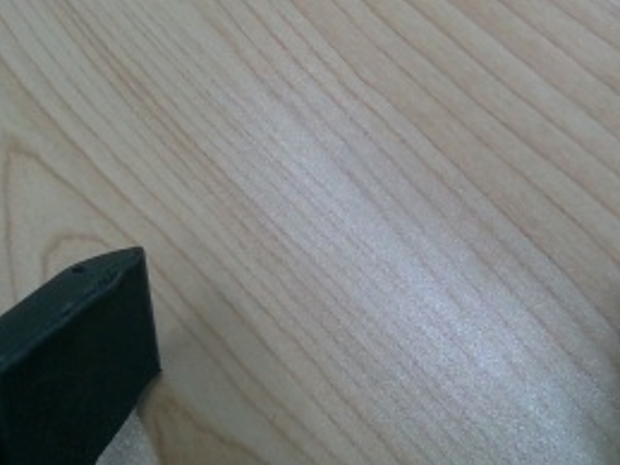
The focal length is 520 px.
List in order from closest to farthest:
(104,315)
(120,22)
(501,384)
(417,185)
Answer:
(104,315)
(501,384)
(417,185)
(120,22)

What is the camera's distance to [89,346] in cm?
6.7

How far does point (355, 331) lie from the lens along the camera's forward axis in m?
0.098

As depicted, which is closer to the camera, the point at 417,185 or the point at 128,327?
the point at 128,327

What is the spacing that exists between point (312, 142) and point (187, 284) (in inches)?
1.63

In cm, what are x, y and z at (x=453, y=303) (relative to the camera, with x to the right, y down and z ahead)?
(2.8, 1.4, 9.9)

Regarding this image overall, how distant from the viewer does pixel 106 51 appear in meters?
0.138

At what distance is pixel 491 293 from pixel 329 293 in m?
0.032

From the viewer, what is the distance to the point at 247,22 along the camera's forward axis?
138 mm

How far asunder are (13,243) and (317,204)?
6.4cm

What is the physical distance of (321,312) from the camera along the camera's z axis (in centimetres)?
10.1

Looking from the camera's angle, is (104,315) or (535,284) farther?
(535,284)

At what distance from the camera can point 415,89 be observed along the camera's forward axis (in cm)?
12.4

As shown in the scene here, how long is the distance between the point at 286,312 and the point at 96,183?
0.173 feet

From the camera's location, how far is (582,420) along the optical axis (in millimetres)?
87

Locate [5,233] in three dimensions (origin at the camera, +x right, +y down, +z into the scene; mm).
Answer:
(-63, 0, 115)

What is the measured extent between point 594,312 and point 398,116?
0.197 ft

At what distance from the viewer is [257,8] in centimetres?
14.0

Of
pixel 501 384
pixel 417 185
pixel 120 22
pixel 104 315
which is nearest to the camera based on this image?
pixel 104 315

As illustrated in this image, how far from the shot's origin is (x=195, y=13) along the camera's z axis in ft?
0.464

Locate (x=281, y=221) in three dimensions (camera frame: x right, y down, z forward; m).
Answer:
(-0.006, -0.002, 0.111)

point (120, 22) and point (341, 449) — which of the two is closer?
point (341, 449)

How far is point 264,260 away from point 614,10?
0.370 ft
